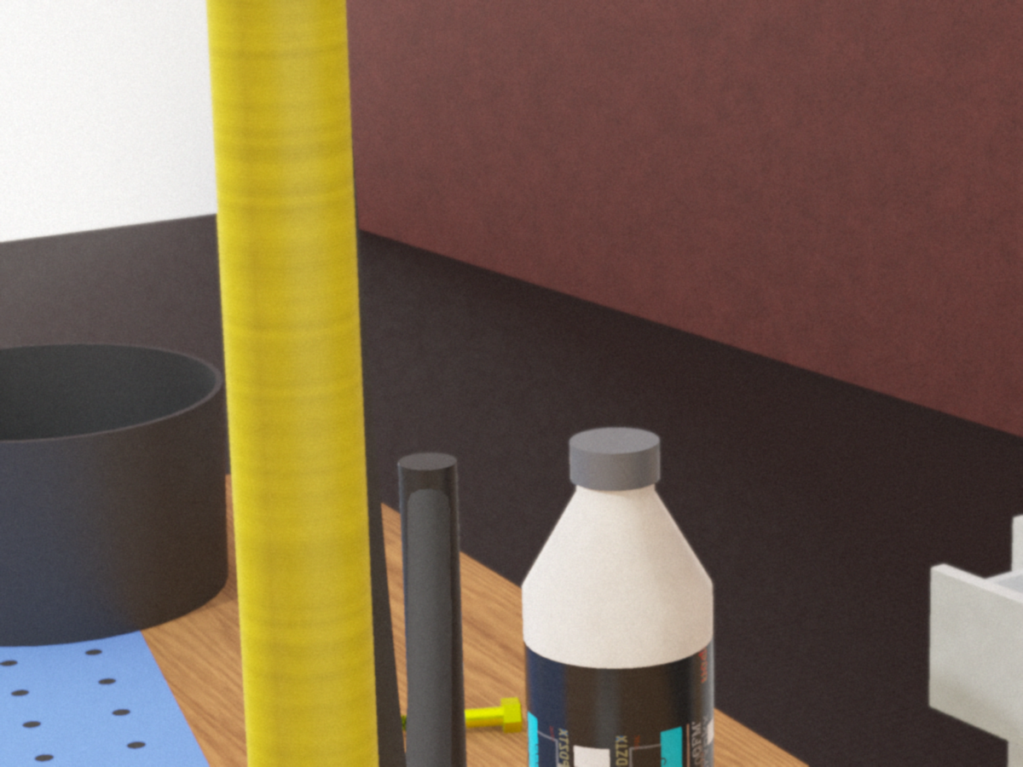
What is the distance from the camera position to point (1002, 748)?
3.17m

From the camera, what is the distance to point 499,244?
542.6 centimetres

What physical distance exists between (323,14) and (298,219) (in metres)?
0.02

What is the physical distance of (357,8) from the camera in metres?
5.71

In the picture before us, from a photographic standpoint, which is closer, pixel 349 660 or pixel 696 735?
pixel 349 660

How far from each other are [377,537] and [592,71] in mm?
4782

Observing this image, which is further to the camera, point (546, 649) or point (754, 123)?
point (754, 123)

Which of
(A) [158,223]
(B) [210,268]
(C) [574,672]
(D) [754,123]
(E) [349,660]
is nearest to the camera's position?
(E) [349,660]

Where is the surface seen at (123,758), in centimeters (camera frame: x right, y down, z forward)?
(-15.5, 14.9, 113.5)

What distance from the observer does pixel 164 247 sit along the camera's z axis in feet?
18.81

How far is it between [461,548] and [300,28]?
11.929ft

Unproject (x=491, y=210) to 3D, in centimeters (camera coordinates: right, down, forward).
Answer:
(-3.8, -33.1, 543.0)

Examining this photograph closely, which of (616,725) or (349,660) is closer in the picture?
(349,660)

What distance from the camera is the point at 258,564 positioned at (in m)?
0.27

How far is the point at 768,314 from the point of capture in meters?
4.78

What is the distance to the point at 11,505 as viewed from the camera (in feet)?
4.07

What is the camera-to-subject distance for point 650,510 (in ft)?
3.11

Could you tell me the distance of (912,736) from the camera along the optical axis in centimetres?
321.0

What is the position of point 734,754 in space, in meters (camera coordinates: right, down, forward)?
(0.088, 0.146, 1.123)

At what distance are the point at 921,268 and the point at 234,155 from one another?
13.886ft

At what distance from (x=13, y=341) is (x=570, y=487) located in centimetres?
134.3

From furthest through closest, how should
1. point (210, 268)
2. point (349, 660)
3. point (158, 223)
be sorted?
1. point (158, 223)
2. point (210, 268)
3. point (349, 660)

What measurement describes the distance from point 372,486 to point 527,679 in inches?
25.47
